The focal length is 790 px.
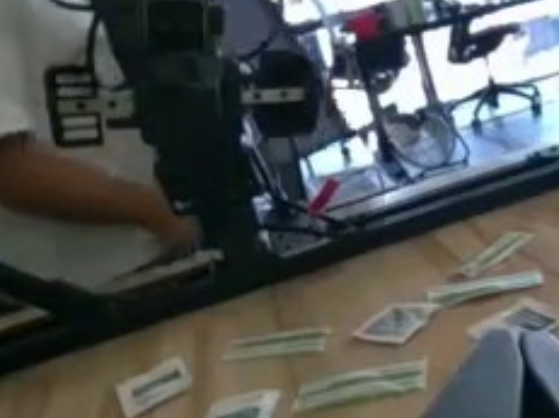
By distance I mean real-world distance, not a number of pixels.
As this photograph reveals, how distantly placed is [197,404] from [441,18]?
411.8 centimetres

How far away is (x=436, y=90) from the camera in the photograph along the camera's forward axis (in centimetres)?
462.6

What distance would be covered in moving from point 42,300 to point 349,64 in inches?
146.34

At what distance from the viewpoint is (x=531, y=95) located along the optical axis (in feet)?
15.155

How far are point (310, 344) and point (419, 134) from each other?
3.928m

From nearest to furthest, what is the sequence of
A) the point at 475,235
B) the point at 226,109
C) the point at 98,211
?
the point at 226,109, the point at 475,235, the point at 98,211

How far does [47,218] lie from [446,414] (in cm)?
93.7

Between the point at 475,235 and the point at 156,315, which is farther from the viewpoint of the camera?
the point at 156,315

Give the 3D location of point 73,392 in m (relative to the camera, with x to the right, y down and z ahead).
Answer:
(-0.157, 0.146, 0.669)

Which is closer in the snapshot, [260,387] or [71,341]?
[260,387]

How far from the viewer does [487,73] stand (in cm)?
467.9

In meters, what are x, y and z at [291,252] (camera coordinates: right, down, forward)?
(0.014, 0.042, 0.772)

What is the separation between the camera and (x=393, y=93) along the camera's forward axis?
4568mm

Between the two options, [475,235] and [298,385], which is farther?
[475,235]

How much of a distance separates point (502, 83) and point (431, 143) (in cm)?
61.8

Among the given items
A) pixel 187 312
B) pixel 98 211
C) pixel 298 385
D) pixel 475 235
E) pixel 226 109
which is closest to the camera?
pixel 298 385

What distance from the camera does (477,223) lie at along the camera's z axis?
2.440 ft

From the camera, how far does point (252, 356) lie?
620 millimetres

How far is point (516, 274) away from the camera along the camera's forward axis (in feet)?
1.969

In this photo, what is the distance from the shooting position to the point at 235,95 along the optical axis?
0.591 meters

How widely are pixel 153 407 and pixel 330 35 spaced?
398.6 centimetres

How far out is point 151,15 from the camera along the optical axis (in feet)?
1.978

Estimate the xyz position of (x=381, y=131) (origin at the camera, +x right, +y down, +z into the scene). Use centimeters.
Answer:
(55.7, -42.1, 428.7)
